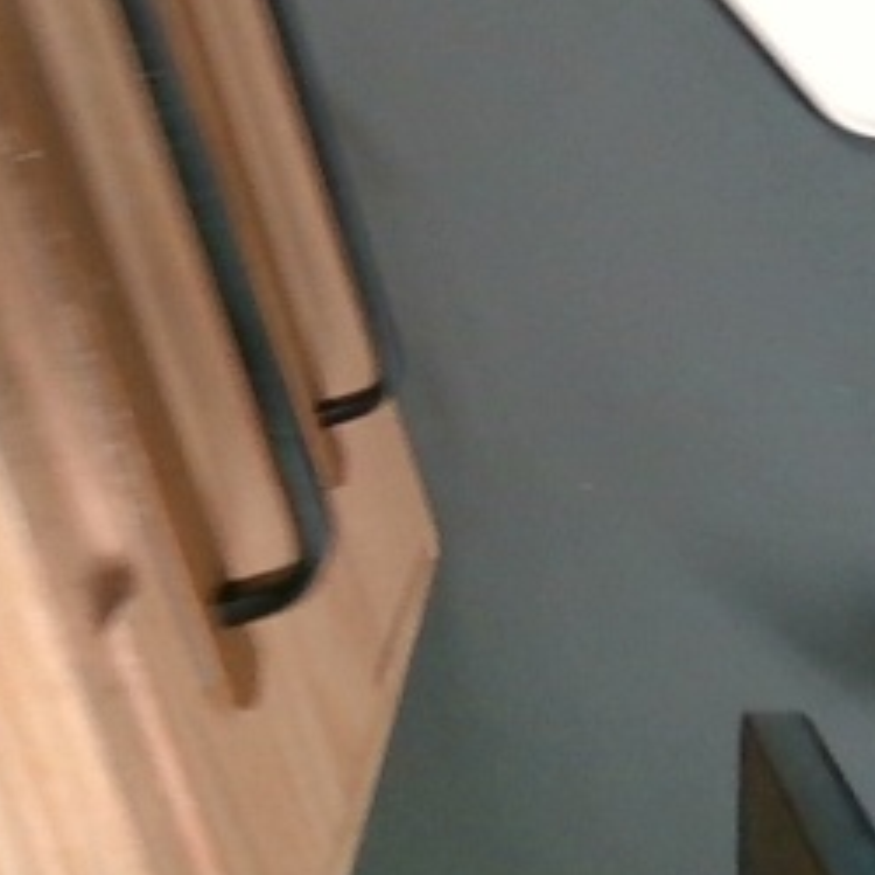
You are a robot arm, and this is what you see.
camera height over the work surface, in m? ~0.559m
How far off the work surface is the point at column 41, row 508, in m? ~0.342m
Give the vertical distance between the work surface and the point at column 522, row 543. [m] ~0.000m
